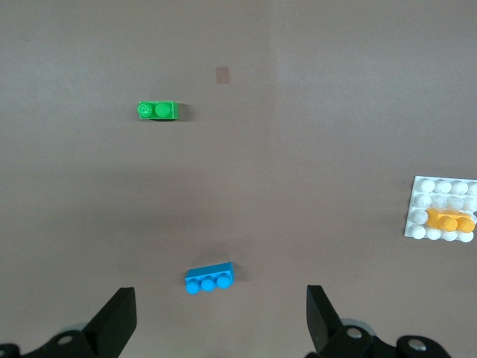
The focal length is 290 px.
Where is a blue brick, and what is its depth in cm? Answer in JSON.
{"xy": [209, 277], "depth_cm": 58.0}
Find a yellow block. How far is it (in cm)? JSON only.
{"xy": [449, 221], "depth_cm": 52.7}
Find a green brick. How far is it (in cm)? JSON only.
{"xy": [158, 111], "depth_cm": 50.6}
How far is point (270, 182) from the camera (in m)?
0.577
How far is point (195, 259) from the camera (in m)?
0.613
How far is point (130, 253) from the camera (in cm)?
61.4
